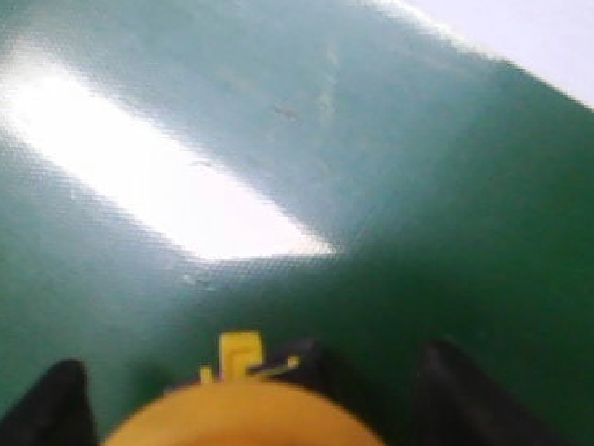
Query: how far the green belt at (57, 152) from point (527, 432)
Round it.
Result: 10 cm
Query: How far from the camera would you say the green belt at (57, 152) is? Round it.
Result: 15 cm
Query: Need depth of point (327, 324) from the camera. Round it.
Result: 15 cm
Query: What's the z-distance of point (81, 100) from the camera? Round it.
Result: 15 cm
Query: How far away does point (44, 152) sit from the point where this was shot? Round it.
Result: 15 cm
